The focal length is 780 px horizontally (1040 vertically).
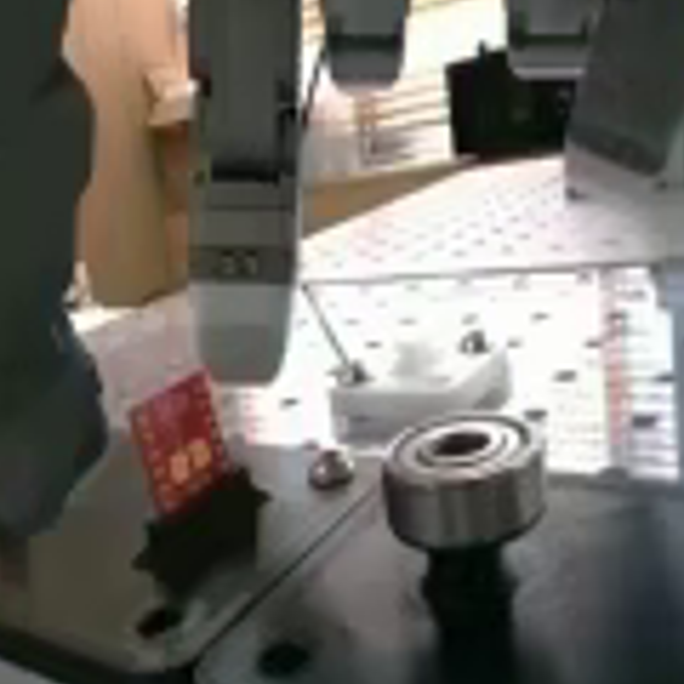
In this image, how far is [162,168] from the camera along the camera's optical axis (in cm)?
352.1

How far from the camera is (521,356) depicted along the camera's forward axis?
235 millimetres

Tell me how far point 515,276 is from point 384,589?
22.5 centimetres

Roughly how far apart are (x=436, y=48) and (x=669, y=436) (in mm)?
2894

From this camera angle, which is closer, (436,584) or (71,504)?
(436,584)

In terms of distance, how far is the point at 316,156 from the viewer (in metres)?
3.095

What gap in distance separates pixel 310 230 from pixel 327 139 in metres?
0.279

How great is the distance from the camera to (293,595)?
0.125m

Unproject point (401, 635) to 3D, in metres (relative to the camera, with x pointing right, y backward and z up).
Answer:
(0.008, -0.110, -0.031)

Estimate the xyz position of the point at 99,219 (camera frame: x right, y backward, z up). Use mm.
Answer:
(-1012, -3224, 386)

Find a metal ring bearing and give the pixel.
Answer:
[464, 487]

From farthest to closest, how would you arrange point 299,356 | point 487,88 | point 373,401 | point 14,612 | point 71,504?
point 487,88
point 299,356
point 373,401
point 71,504
point 14,612

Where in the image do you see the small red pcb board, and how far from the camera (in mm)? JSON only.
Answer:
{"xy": [179, 441], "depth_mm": 149}

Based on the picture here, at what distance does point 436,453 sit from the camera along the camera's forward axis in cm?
12.0

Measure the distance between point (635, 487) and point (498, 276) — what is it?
207 millimetres

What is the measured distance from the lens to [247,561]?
13.7cm

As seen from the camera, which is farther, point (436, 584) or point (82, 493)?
point (82, 493)

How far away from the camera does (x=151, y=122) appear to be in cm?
342.5

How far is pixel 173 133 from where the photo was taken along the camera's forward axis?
3486 millimetres
